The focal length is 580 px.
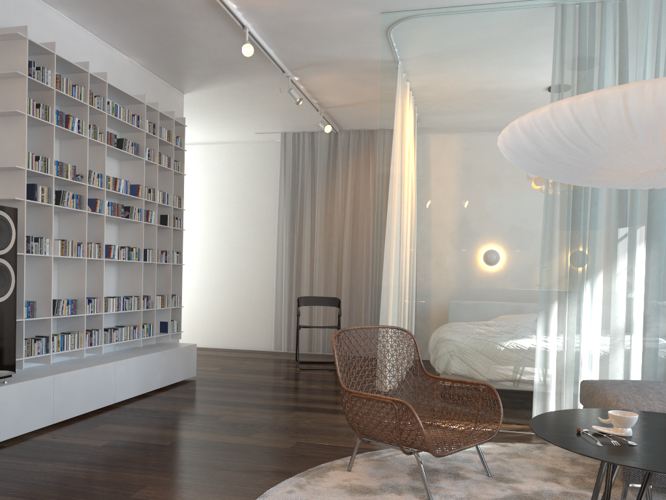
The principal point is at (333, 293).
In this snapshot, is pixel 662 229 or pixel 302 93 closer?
pixel 662 229

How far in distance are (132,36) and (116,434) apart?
2976 millimetres

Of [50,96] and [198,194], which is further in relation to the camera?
[198,194]

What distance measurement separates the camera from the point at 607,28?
358 cm

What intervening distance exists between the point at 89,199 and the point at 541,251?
3.17 m

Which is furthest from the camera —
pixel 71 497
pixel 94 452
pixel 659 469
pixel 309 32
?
pixel 309 32

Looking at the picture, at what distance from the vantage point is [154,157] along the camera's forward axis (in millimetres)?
4920

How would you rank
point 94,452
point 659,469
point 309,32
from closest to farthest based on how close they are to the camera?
point 659,469 → point 94,452 → point 309,32

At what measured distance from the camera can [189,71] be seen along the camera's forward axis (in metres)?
5.14

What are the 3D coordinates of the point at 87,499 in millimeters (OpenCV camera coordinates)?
(-1049, 880, 2456)

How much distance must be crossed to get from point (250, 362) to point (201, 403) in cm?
219

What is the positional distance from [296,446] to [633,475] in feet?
5.66

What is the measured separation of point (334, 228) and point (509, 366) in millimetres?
3722

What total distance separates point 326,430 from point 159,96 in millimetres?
3541

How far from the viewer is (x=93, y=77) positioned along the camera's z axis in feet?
13.5

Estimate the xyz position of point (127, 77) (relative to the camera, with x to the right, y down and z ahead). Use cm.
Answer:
(-173, -181, 485)

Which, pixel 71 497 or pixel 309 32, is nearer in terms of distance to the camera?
pixel 71 497

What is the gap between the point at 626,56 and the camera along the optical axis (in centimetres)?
356

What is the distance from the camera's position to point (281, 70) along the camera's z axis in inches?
196

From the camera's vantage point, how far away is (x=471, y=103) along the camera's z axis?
12.4 feet

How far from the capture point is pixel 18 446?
319 cm

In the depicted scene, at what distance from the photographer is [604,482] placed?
111 inches

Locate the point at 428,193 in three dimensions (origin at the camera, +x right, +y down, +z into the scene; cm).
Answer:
(64, -67, 386)
